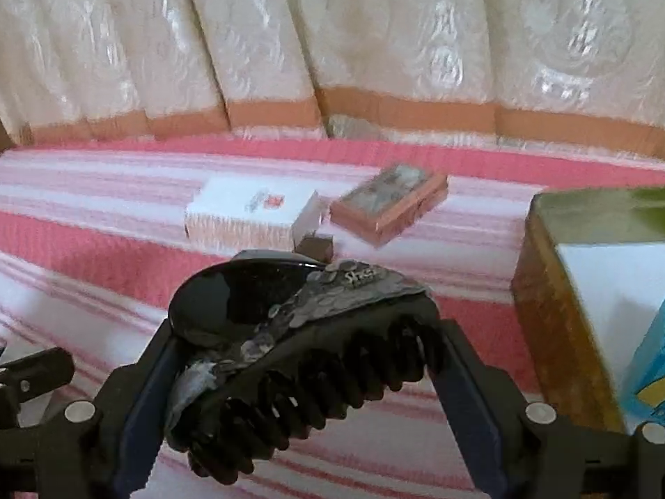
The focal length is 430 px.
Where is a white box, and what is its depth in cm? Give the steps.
Pixel: (234, 213)
Opposite edges: (185, 211), (322, 215)
Size in pixels = √((322 - 185)² + (215 - 211)²) = 137 px
Physical size ≈ 8.5 cm
Distance = focal length · physical size / size in pixels = 430 · 8.5 / 137 = 26.7 cm
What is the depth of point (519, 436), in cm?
6.5
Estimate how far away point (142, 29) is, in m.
0.353
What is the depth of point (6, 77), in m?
0.444
